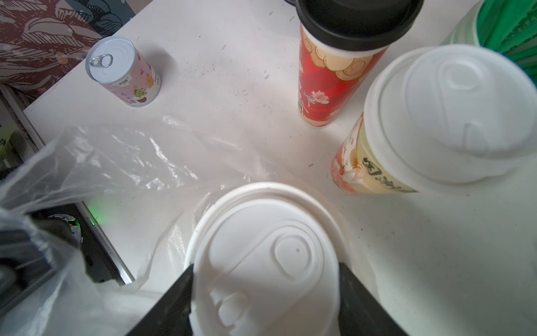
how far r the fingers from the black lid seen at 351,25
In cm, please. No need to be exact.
approximately 15 cm
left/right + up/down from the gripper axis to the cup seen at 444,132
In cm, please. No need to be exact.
right 9 cm, up 6 cm
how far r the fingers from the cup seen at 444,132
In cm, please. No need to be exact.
approximately 11 cm
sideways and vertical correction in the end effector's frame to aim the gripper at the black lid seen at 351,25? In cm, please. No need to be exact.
right 5 cm, up 11 cm
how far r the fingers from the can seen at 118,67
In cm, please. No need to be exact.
approximately 33 cm
